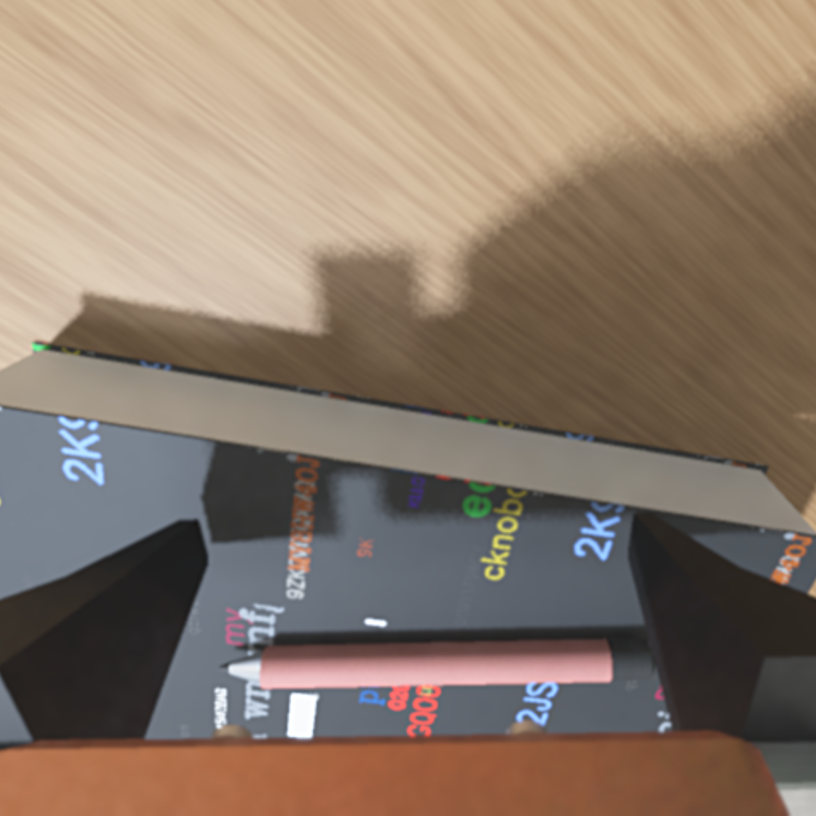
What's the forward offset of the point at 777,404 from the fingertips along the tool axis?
3.7 centimeters
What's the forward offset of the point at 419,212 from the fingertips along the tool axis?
3.8 centimeters
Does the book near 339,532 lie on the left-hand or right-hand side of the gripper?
left
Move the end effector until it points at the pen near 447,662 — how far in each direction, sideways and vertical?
right 0.6 centimeters / down 3.4 centimeters
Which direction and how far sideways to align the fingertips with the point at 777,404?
right 9.3 centimeters
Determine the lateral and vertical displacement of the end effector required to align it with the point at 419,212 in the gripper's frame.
right 0.0 centimeters / up 6.2 centimeters
